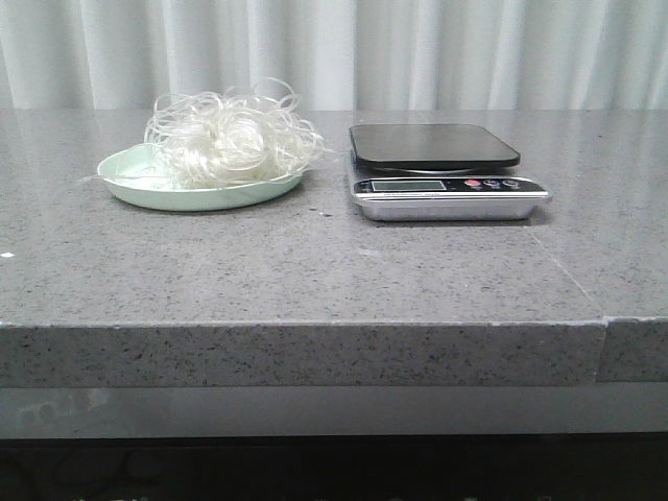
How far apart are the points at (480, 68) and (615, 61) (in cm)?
23.0
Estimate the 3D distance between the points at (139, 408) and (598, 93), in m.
0.841
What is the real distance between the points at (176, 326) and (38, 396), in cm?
10.7
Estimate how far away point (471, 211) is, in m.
0.366
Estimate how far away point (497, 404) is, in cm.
30.1
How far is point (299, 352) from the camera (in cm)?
26.4
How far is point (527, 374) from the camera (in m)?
0.269
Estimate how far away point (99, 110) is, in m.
0.852
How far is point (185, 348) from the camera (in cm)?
26.2
